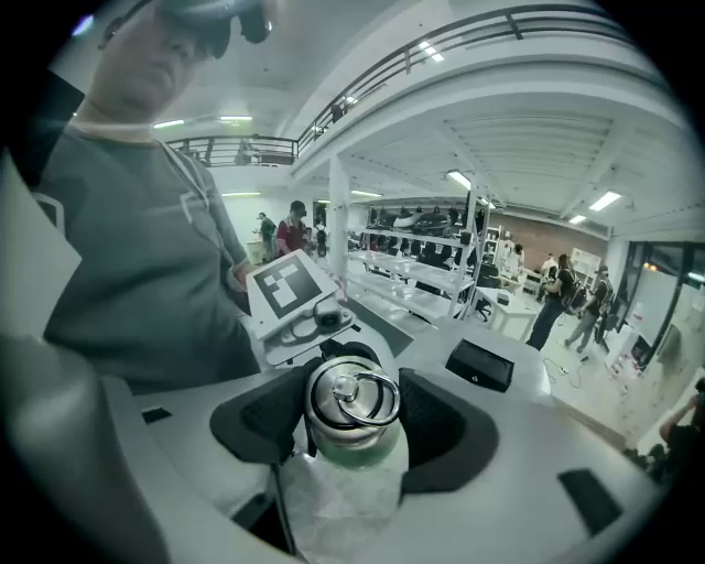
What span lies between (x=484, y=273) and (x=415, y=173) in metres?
3.16

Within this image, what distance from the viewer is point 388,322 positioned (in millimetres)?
2608

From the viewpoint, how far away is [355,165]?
319.3 cm

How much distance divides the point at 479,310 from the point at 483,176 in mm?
2963

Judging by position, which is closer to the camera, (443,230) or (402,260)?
(443,230)

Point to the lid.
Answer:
(350, 398)

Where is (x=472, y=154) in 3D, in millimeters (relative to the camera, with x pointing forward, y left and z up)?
(1975, -2045, 2280)

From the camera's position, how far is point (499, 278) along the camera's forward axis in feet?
7.70

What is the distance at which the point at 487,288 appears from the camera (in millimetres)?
2330

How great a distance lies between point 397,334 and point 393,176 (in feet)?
13.22

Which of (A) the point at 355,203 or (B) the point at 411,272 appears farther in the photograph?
(A) the point at 355,203

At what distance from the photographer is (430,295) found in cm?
228.7

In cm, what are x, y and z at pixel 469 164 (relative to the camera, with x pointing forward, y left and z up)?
(218.6, -213.1, 224.2)

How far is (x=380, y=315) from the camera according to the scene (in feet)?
9.21

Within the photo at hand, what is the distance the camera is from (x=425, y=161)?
2.85 m

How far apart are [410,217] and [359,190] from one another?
4.53 m

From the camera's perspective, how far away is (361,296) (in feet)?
11.55

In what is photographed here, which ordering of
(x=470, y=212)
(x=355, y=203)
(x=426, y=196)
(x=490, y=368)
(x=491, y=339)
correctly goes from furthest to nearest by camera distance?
(x=355, y=203) → (x=426, y=196) → (x=470, y=212) → (x=491, y=339) → (x=490, y=368)
